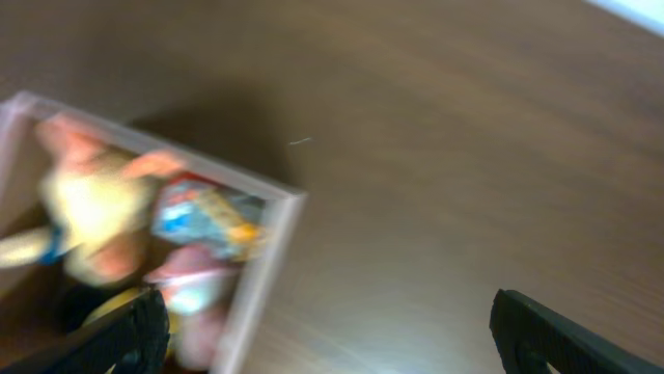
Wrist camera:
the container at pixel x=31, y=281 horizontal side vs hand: Left.
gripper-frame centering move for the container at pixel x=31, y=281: Left by 0.269 m and down by 0.131 m.
